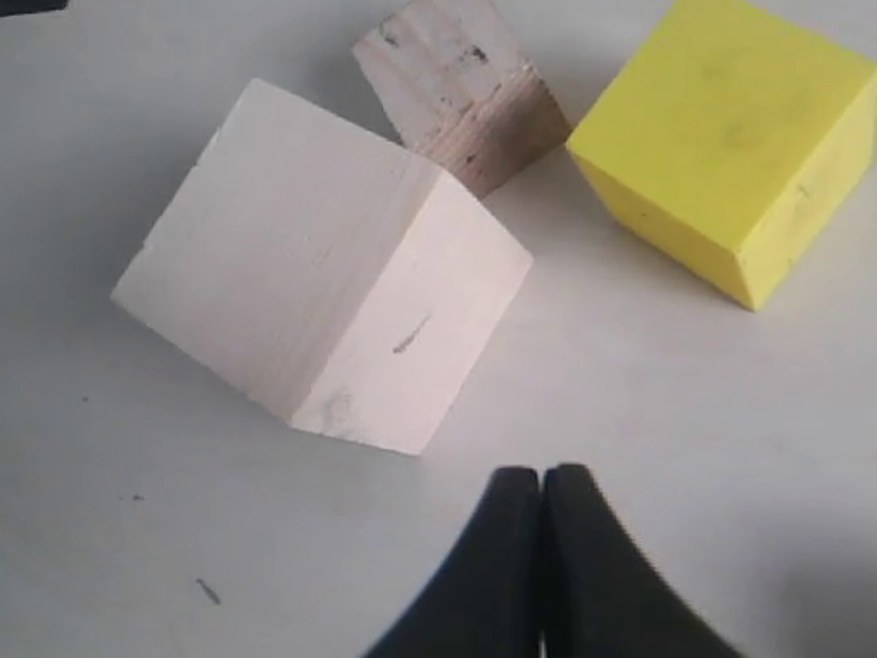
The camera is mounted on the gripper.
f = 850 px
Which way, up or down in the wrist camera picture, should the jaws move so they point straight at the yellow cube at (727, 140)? up
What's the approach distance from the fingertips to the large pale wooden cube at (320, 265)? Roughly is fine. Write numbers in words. twelve centimetres
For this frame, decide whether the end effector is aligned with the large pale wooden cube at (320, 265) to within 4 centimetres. no
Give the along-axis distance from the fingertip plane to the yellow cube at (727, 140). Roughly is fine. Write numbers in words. twelve centimetres
